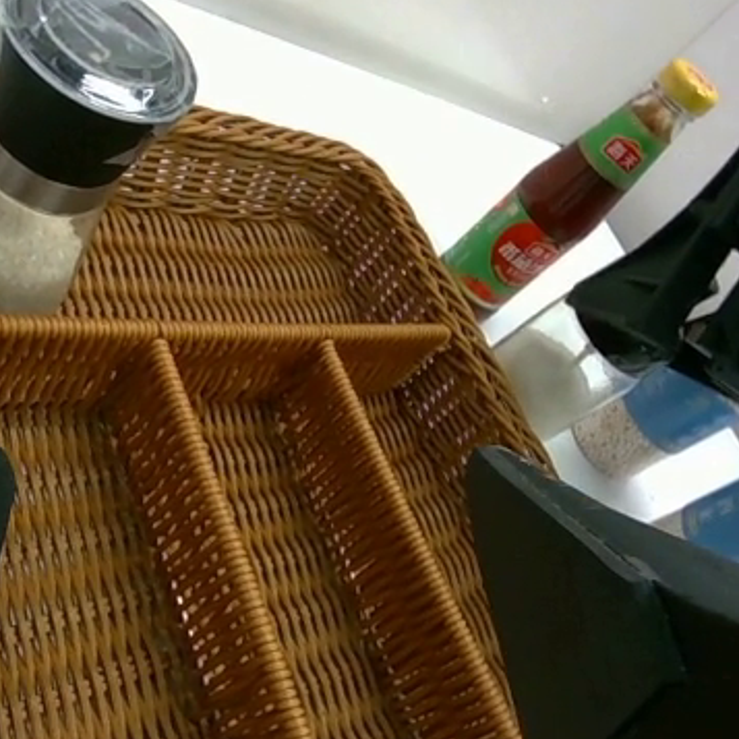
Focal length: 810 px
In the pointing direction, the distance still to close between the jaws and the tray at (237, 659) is 14 mm.
